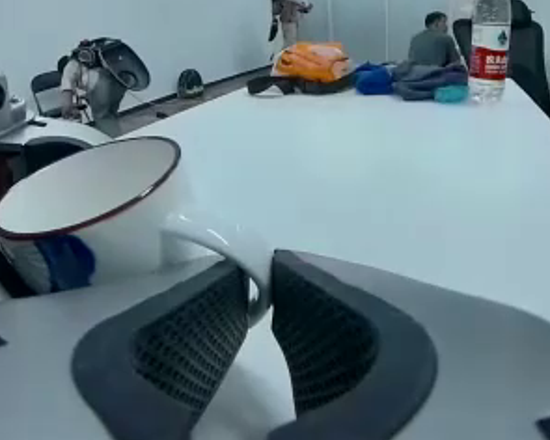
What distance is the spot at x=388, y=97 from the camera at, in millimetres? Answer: Around 484 mm.
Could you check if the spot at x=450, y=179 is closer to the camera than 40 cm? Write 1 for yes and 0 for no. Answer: 1
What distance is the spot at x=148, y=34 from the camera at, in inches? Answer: Somewhere near 118.6 in.
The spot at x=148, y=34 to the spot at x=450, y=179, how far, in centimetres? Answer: Best guess: 411.6 cm.
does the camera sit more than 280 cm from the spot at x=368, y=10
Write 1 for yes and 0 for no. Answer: 1
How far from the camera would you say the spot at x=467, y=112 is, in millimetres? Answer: Maybe 389 mm.
